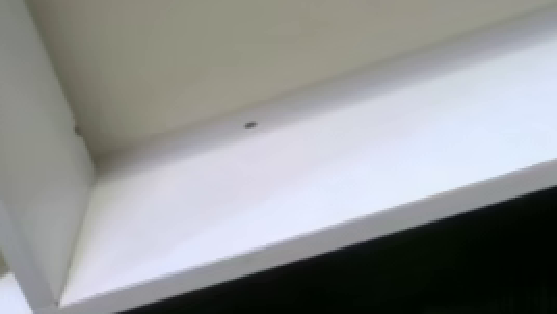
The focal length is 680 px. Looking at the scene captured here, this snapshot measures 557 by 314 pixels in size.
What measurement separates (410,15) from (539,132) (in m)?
0.18

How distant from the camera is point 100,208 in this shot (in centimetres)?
39.6

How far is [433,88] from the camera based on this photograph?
1.382ft

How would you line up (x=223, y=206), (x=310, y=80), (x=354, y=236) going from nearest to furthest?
(x=354, y=236) < (x=223, y=206) < (x=310, y=80)

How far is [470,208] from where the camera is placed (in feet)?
1.00

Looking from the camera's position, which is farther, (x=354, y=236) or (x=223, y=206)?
(x=223, y=206)

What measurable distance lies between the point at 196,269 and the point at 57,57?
0.22m

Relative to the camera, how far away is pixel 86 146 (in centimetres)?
47.8

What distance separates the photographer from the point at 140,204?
1.258 ft

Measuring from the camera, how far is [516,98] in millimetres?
375

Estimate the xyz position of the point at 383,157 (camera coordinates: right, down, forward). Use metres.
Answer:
(0.050, 0.001, 0.353)

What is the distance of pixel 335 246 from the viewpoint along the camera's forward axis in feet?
1.01

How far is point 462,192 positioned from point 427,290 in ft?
0.33

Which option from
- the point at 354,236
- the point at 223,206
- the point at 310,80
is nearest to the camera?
the point at 354,236

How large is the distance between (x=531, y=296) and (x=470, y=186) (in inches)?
3.72

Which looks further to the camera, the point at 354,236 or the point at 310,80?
the point at 310,80

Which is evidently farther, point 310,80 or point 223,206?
point 310,80

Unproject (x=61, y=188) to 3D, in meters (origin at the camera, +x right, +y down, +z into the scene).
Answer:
(-0.121, 0.017, 0.367)

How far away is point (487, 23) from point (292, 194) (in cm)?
22.9

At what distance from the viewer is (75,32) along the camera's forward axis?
45.0 centimetres

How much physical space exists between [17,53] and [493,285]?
28.7 cm

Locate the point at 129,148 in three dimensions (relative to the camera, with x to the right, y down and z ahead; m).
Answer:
(-0.107, -0.006, 0.482)

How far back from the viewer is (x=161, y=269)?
12.11 inches
